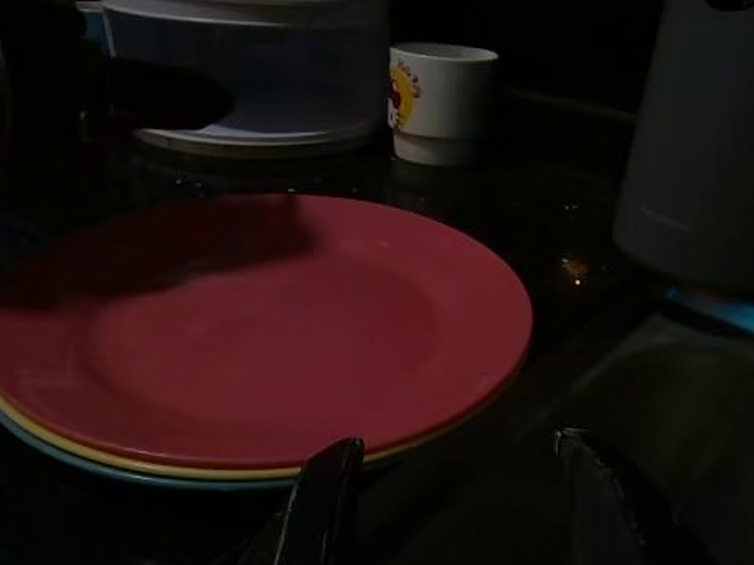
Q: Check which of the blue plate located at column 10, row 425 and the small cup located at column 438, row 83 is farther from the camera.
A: Out of the blue plate located at column 10, row 425 and the small cup located at column 438, row 83, the one further from the camera is the small cup.
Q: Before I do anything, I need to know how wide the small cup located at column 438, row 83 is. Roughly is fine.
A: To grasp the small cup located at column 438, row 83, the gripper must open about 7 cm.
